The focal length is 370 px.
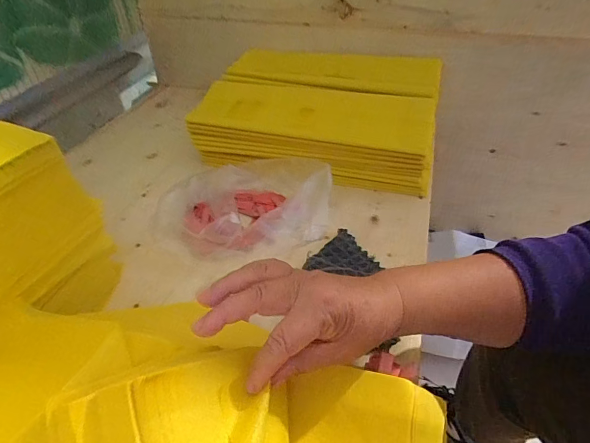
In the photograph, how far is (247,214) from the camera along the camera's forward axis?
1.764 ft

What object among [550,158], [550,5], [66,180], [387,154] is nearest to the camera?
[66,180]

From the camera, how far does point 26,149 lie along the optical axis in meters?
0.295

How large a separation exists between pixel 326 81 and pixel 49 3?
1.537ft

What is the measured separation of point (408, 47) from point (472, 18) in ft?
0.374

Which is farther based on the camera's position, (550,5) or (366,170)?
(550,5)

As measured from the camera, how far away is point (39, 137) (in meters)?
0.309

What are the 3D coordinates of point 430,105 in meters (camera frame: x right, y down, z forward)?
(0.208, -0.179, 0.575)

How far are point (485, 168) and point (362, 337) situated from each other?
2.251 ft

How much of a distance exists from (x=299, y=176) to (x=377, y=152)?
115 mm

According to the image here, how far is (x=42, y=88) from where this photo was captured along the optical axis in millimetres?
623

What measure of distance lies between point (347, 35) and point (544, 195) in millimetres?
534

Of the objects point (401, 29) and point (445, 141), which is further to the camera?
point (445, 141)

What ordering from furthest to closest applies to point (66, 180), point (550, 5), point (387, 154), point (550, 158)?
point (550, 158)
point (550, 5)
point (387, 154)
point (66, 180)

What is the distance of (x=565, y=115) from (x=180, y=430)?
82.1 centimetres

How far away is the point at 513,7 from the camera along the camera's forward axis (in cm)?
63.1

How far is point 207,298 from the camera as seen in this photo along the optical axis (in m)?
0.260

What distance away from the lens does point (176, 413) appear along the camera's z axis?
0.731ft

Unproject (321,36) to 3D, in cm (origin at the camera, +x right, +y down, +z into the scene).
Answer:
(5.4, -37.0, 74.9)

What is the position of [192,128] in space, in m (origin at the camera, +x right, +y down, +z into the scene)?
(-0.160, -0.144, 0.582)

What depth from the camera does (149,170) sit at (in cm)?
63.0

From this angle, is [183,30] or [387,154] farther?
[183,30]

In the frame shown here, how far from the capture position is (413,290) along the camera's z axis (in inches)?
11.50
